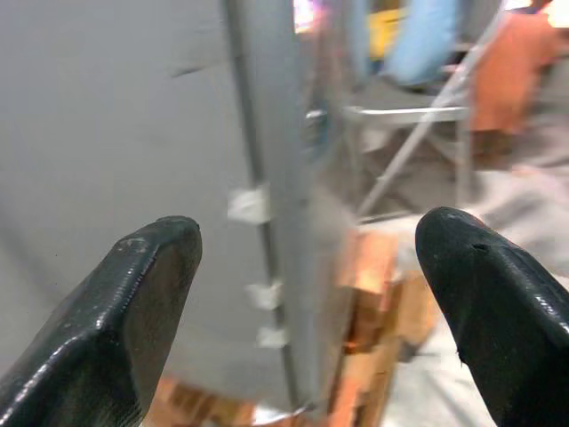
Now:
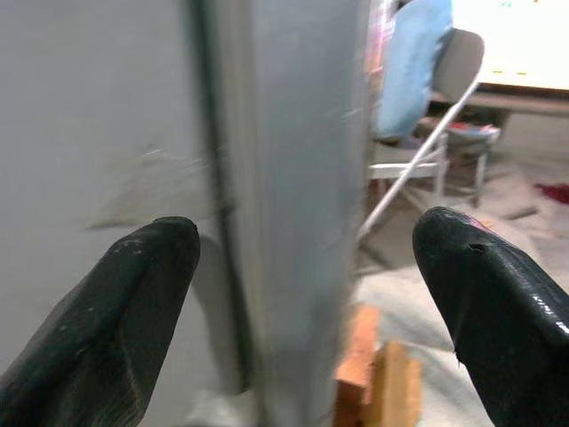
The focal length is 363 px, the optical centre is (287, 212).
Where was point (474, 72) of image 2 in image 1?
[495, 14]
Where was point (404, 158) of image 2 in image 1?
[424, 103]
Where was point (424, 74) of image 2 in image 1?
[444, 19]
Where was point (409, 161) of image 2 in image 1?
[429, 106]
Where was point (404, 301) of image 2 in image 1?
hidden
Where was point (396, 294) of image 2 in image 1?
hidden
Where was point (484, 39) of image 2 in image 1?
out of view
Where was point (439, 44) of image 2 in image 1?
out of view
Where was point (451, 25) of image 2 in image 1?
out of view
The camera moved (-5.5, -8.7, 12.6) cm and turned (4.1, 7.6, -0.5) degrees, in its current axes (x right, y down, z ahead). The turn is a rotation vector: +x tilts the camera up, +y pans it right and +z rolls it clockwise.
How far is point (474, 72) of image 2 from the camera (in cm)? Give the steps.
In image 1: (495, 14)
Lens distortion: small
Without the rotation = (495, 14) rotated by (-4.1, -7.6, 0.5) degrees = (431, 59)
Disparity in x = 431 - 474 = -43 px
Pixels from centre = 431 - 287 = 144 px
Depth = (focal length × move right - pixels from centre × move ahead) / disparity = (363 × (-5.5) - 144 × 12.6) / (-43) = (-1996.5 - 1814.4) / (-43) = -3810.9 / (-43) = 88.6 cm
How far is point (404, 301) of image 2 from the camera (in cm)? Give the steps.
In image 1: hidden, so can't triangulate
Depth by eye ≈ 98.7 cm
